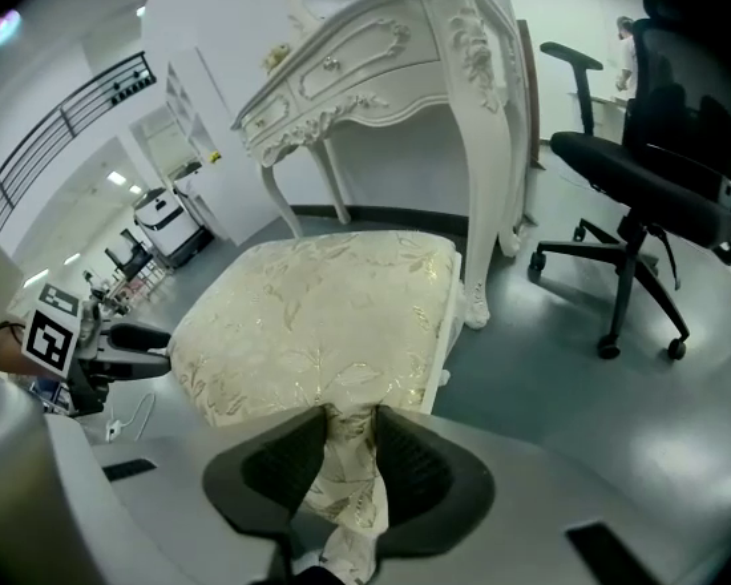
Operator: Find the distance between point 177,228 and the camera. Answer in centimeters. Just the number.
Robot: 206.2
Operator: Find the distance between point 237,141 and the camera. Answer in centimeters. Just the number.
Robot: 140.6
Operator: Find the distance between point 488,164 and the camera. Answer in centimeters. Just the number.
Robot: 28.4
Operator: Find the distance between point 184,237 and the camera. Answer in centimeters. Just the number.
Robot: 216.0
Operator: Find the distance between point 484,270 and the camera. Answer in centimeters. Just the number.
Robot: 46.5
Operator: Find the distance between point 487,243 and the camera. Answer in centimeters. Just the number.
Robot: 40.5
